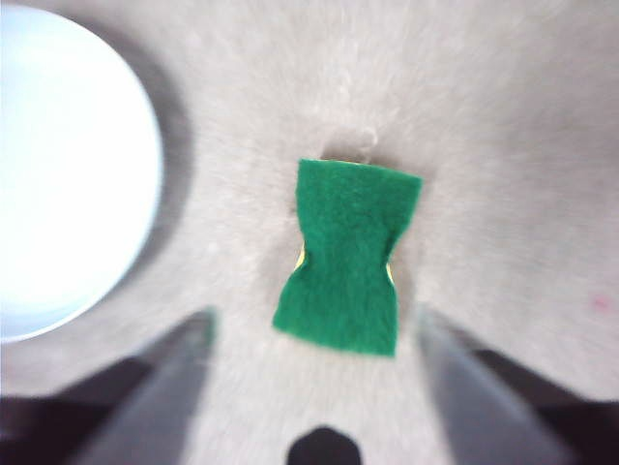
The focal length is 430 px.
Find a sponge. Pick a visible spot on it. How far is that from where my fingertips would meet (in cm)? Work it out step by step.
Where the fingertips would meet: at (316, 315), depth ≈ 13.4 cm
Sponge: at (314, 325), depth ≈ 22.7 cm
Forward = object depth - fingertip depth = 22.7 - 13.4 = 9.3 cm
Right of the fingertips ≈ -0.1 cm
Down from the fingertips ≈ 2.3 cm
Straight-line distance = sqrt(forward^2 + right^2 + down^2) = sqrt(9.3^2 + (-0.1)^2 + 2.3^2) = 9.6 cm
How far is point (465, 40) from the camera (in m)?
0.261
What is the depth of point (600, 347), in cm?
24.4
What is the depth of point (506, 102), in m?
0.257
